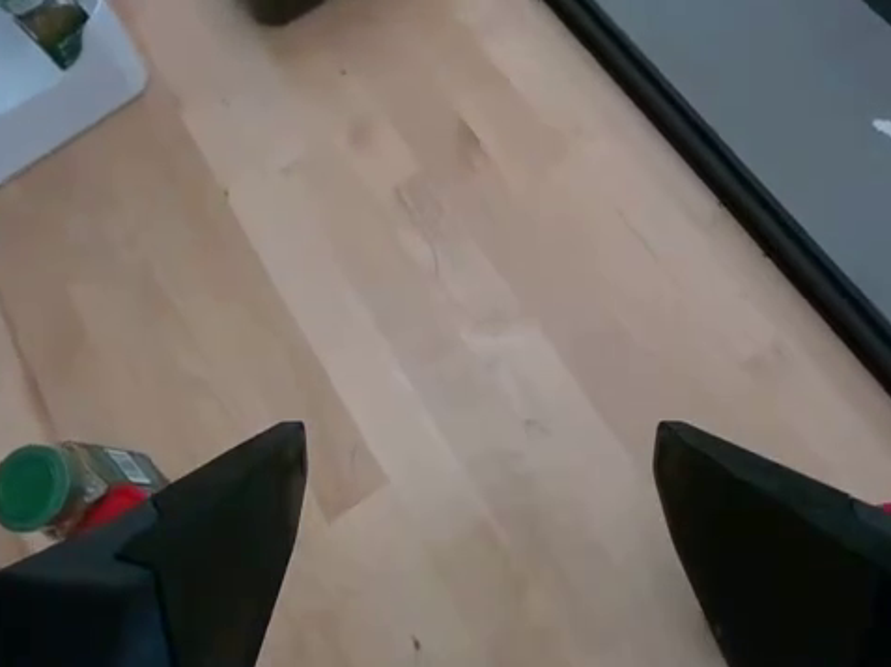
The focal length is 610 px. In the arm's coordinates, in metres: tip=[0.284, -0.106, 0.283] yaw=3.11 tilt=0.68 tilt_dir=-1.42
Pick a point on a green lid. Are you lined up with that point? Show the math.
Green lid: at (32, 477)
Spot straight below the gripper: (503, 506)
Gap right in the image ≈ -0.238 m
Gap up in the image ≈ 0.008 m
Image right, in the arm's axes = (cos(yaw), sin(yaw)) = (cos(3.11), sin(3.11)) = (-1.000, 0.032)
Image up, in the arm's axes = (-sin(yaw), cos(yaw)) = (-0.032, -1.000)
Move = gap right × image right + gap up × image up = -0.238 × (-1.000, 0.032) + 0.008 × (-0.032, -1.000) = (0.238, -0.016) m
Target = tip + move = (0.284, -0.106) + (0.238, -0.016) = (0.522, -0.122) m
Distance to move = √(0.238² + (-0.016)²) = 0.239 m
Lined up (within 0.02 m)? 0.239 ≥ 0.02, so no
